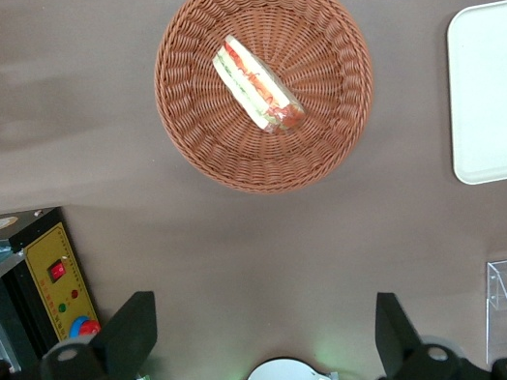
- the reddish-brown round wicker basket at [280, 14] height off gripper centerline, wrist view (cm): up: 22
